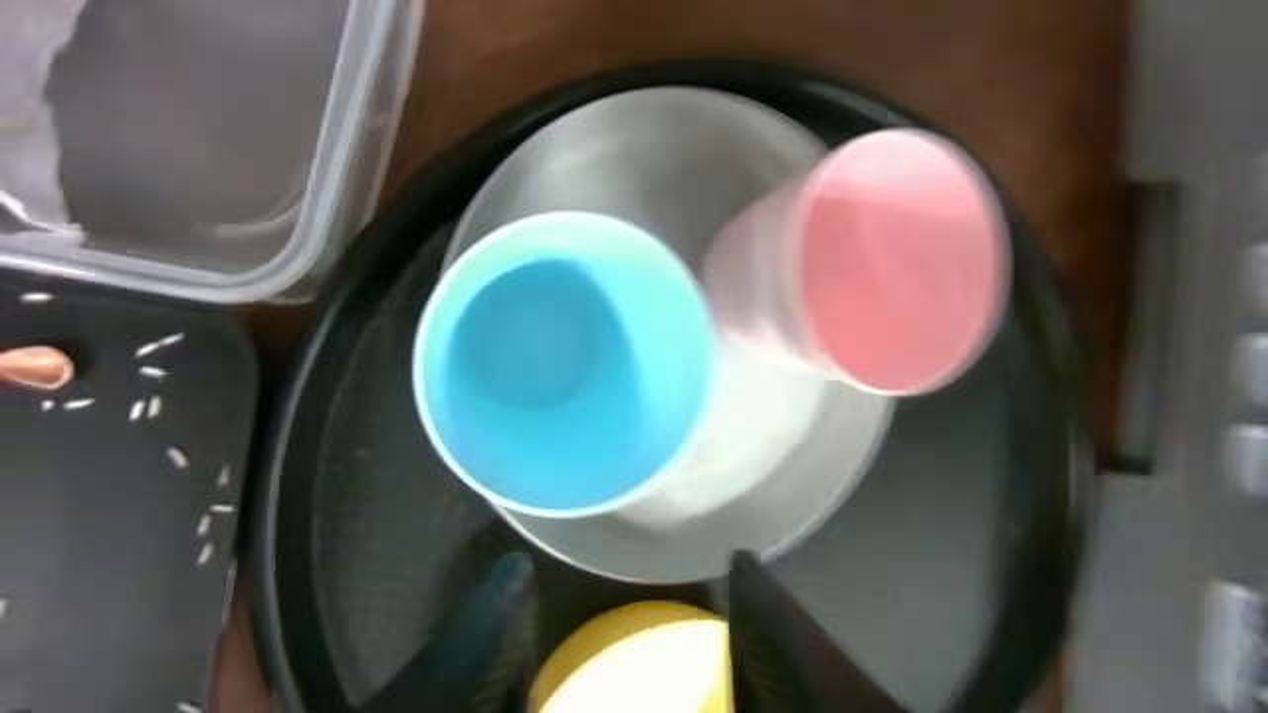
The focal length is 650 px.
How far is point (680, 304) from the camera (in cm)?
18.4
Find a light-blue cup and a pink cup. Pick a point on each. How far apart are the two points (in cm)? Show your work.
Light-blue cup: pixel (565, 367), depth ≈ 22.0 cm
Pink cup: pixel (872, 258), depth ≈ 20.0 cm
Offset in the image plane ≈ 10.4 cm
Depth offset = 22.0 - 20.0 = 2.0 cm
Straight-line distance = √(offset in the image plane² + depth offset²) = √(10.4² + 2.0²) = 10.6 cm
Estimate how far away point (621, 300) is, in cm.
20.5
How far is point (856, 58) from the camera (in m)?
0.285
